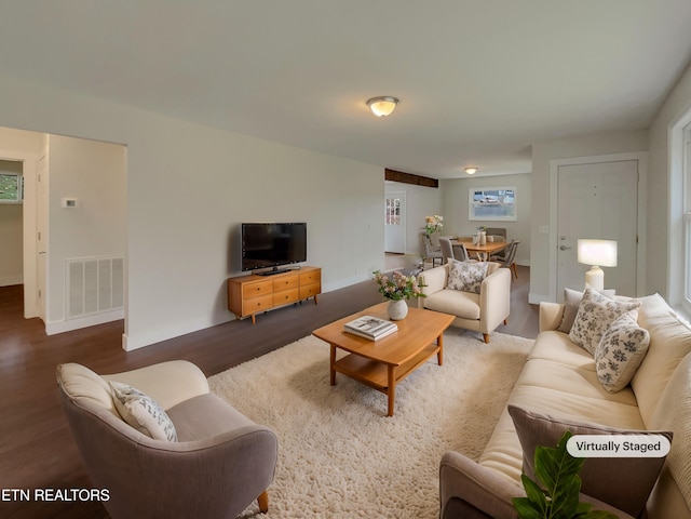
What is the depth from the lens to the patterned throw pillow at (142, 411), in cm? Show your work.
Edges: (110, 393), (176, 435)
Real size across the line of sight ≈ 29.6 cm
Size in pixels = √((176 − 110)² + (435 − 393)²) = 78 px
Focal length ≈ 330 px
Distance from the camera = focal length × real size ÷ size in pixels = 330 × 29.6 ÷ 78 = 125.2 cm
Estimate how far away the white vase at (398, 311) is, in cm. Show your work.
Edges: (400, 299), (400, 320)
Real size across the line of sight ≈ 19.2 cm
Size in pixels = 320 − 299 = 21 px
Distance from the camera = focal length × real size ÷ size in pixels = 330 × 19.2 ÷ 21 = 301.7 cm
